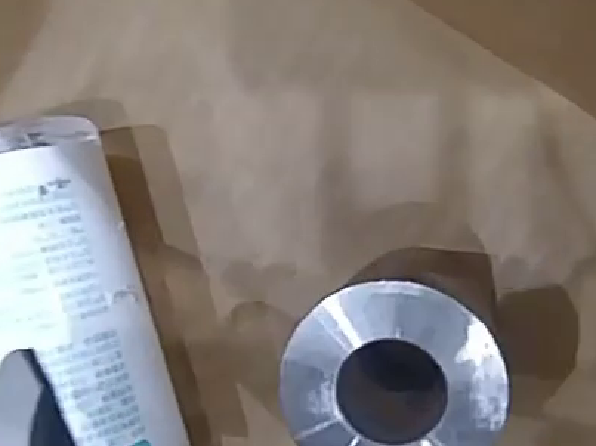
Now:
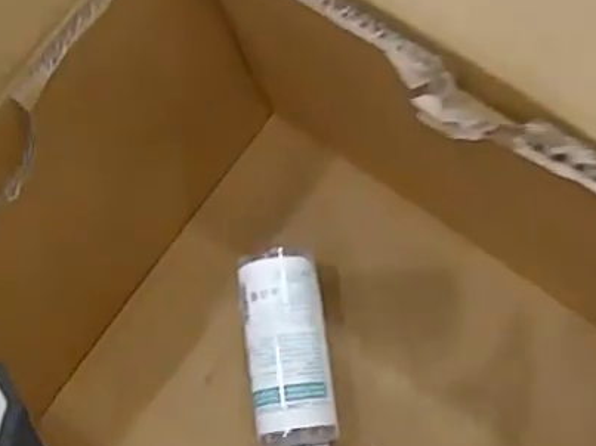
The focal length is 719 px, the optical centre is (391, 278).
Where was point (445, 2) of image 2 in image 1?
out of view
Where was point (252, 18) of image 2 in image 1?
out of view
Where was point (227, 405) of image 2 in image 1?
hidden
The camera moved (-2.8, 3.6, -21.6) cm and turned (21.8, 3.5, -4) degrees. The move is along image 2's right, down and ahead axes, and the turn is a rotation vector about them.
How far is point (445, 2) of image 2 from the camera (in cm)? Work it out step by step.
In image 1: out of view, so can't triangulate
Estimated depth ≈ 23.4 cm
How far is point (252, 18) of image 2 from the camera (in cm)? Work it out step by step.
In image 1: out of view, so can't triangulate
Estimated depth ≈ 29.0 cm
